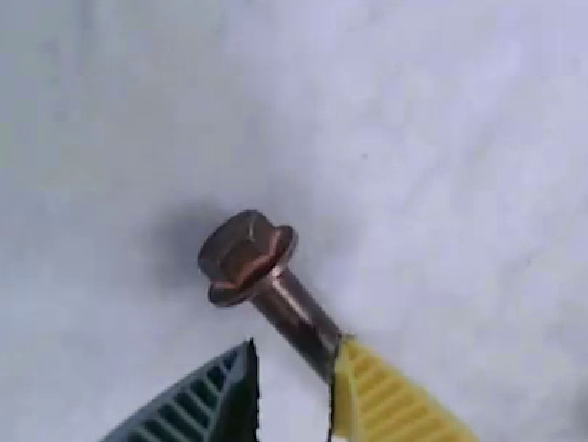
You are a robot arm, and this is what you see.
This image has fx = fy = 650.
Say whether point (466, 5) is located less than 100 mm from the camera that shot this.
Answer:
No
I'd like the distance from the camera to point (306, 375). A rough figure will do.
Answer:
150 mm
Depth of point (262, 120) from the viewer? A rough figure will do.
Answer:
139 mm
Please give distance of point (75, 20) from point (499, 35). A rough figure will do.
Answer:
90 mm
